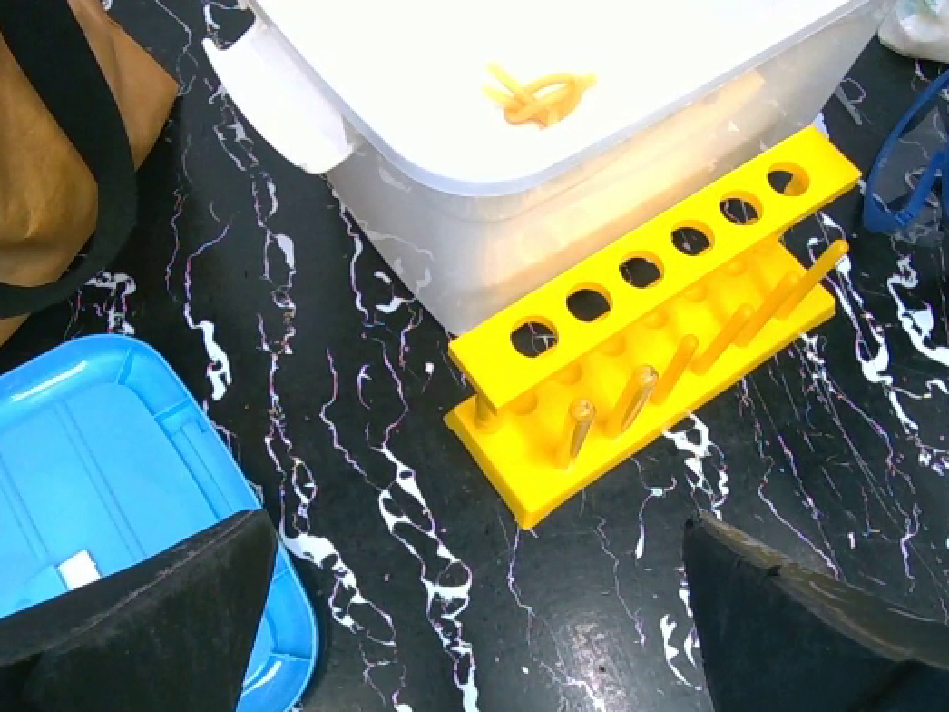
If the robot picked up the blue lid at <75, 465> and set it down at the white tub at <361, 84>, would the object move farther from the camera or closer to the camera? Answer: closer
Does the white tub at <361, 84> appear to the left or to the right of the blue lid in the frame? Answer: right
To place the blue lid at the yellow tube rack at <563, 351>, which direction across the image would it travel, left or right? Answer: right
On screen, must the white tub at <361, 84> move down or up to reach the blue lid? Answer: down
